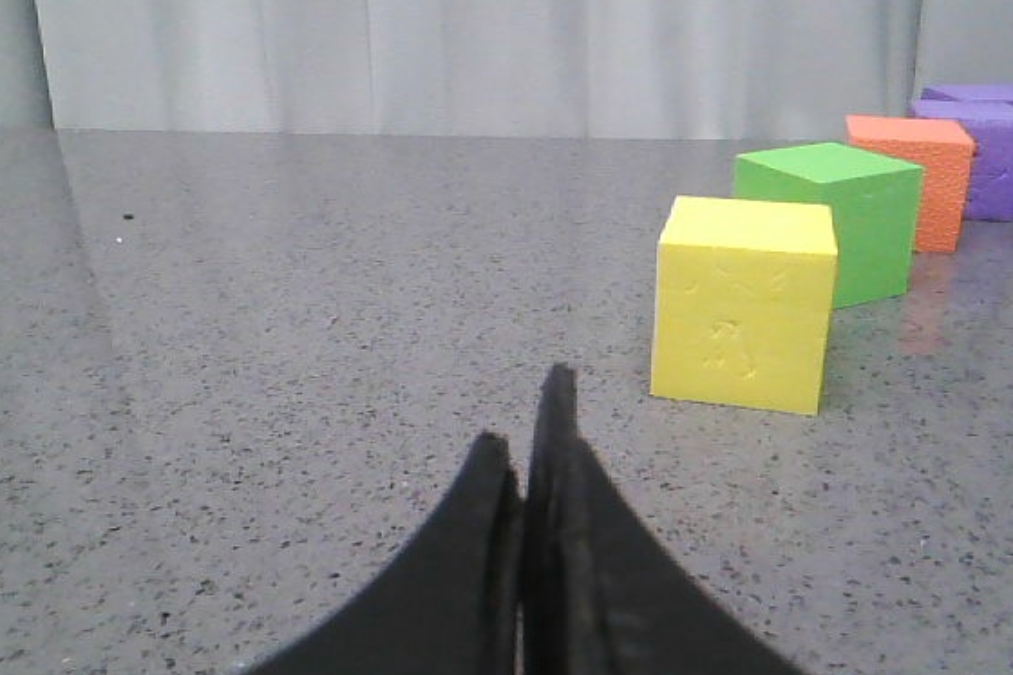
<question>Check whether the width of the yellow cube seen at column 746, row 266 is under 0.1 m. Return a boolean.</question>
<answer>True</answer>
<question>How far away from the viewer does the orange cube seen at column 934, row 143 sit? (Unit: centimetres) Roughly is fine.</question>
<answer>The orange cube seen at column 934, row 143 is at a depth of 46 cm.</answer>
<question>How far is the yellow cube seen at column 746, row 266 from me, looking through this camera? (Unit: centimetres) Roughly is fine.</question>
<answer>The yellow cube seen at column 746, row 266 has a depth from the camera of 30 cm.</answer>
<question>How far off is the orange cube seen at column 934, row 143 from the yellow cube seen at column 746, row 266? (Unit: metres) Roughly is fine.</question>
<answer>The distance of the yellow cube seen at column 746, row 266 from the orange cube seen at column 934, row 143 is about 0.21 m.</answer>
